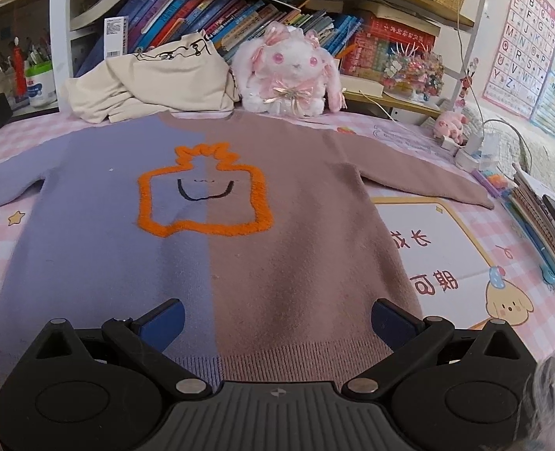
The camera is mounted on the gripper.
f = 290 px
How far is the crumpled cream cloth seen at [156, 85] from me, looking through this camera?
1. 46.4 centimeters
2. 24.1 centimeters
1
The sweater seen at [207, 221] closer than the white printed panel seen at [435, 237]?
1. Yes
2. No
1
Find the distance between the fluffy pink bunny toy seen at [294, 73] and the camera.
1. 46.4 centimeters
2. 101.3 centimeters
1
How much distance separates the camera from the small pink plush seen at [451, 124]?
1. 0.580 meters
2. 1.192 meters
1
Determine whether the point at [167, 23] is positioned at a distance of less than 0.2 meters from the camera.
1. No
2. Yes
1
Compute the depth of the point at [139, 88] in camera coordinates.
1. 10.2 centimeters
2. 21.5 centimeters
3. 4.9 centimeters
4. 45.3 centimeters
4
